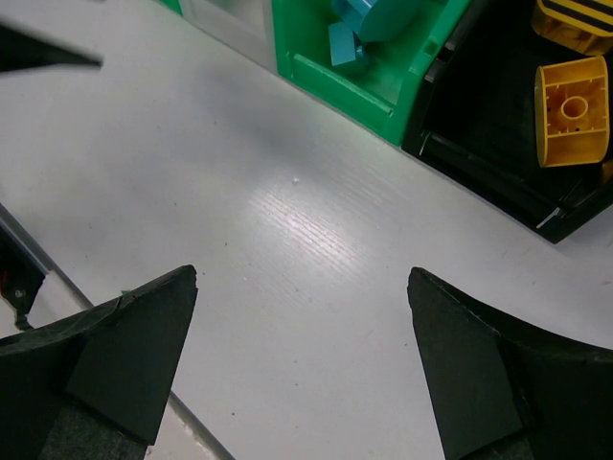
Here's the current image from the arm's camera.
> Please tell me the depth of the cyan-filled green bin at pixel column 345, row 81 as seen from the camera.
27.1cm
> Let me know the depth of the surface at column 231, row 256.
37.7cm
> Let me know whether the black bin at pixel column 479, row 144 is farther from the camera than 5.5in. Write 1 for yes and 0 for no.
1
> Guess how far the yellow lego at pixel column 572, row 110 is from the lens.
22.3cm
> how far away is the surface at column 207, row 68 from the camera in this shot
37.8cm
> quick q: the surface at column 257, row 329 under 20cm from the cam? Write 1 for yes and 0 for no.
0
